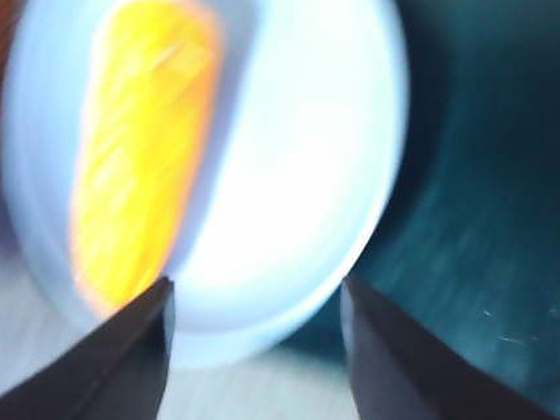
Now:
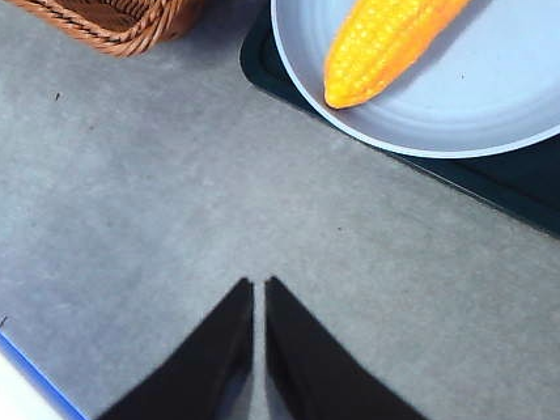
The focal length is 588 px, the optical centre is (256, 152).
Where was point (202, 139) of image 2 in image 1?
[34, 366]
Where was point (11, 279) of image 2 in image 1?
out of view
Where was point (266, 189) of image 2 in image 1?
hidden
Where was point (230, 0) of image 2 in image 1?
hidden
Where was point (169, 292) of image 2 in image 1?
out of view
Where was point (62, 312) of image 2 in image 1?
out of view
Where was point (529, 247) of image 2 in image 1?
hidden
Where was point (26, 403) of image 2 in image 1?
out of view
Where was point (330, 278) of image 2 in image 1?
out of view
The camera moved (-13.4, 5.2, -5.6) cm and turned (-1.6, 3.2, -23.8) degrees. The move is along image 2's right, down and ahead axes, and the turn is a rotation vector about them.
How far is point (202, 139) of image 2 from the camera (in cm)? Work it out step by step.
Match in image 1: (34, 366)
Lens distortion: small
Without the rotation = (34, 366) rotated by (1.6, -3.2, 23.8) degrees = (-68, 237)
Disparity in x = -68 - 202 = -270 px
Pixels from centre = -68 - 256 = -324 px
Depth = (focal length * move right - pixels from centre * move ahead) / disparity = (588 * (-13.4) - (-324) * (-5.6)) / (-270) = (-7879.2 - 1814.4) / (-270) = -9693.6 / (-270) = 35.9 cm
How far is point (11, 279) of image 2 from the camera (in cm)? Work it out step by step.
Match in image 1: out of view, so can't triangulate
Depth: about 39.2 cm
